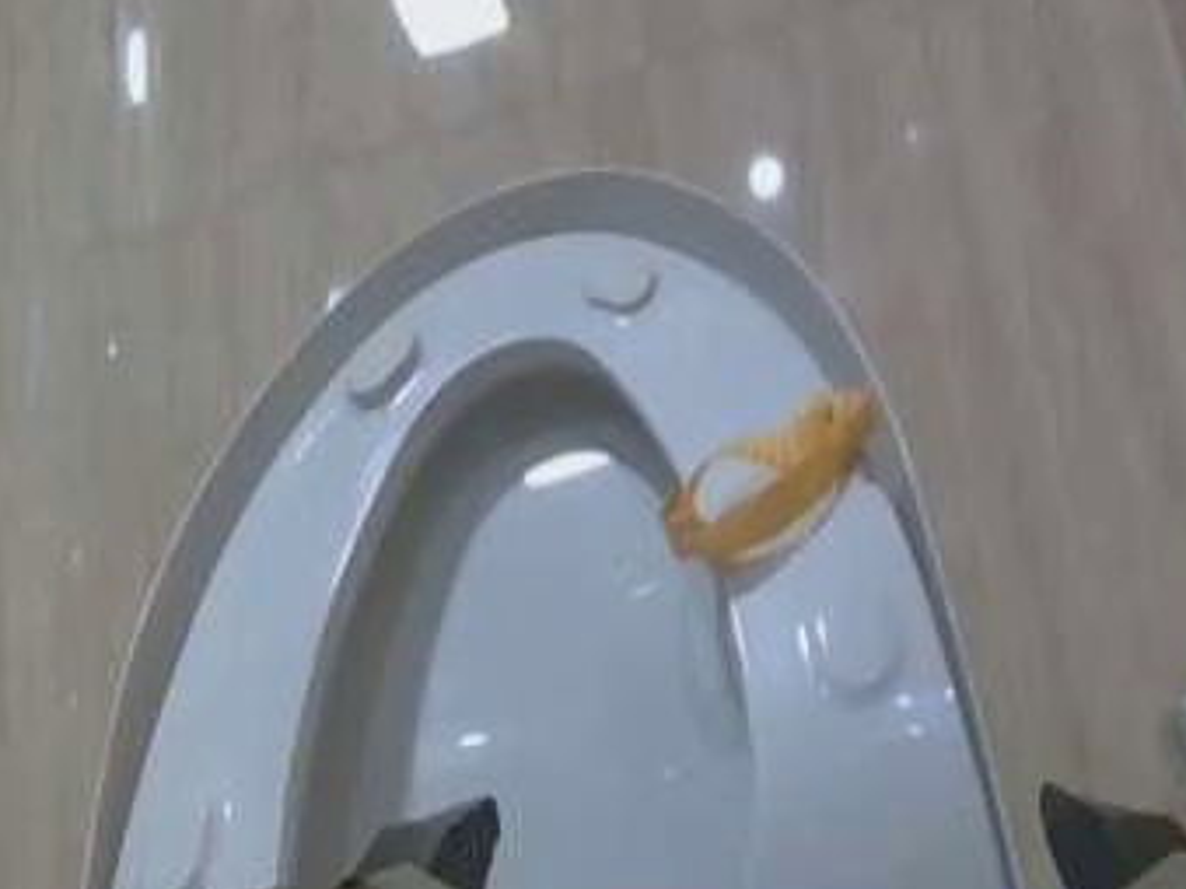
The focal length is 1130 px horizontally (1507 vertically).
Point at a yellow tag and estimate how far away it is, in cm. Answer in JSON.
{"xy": [809, 456], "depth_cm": 47.7}
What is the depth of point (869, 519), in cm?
46.5
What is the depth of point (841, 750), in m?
0.420
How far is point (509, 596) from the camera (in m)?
0.569
